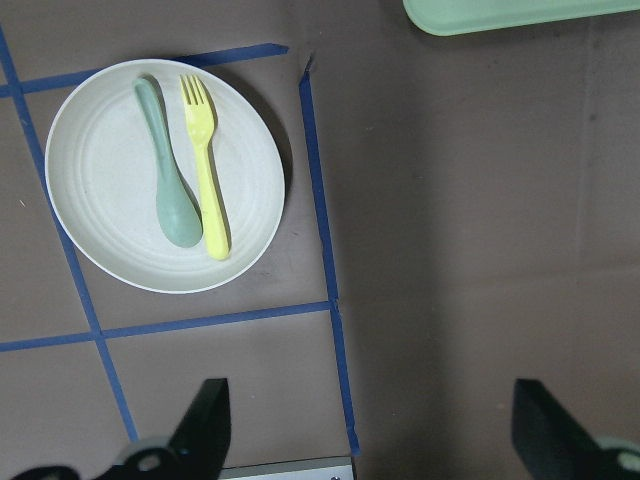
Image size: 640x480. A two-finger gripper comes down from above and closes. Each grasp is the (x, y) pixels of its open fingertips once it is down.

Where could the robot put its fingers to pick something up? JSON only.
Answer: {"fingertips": [[140, 178], [235, 181]]}

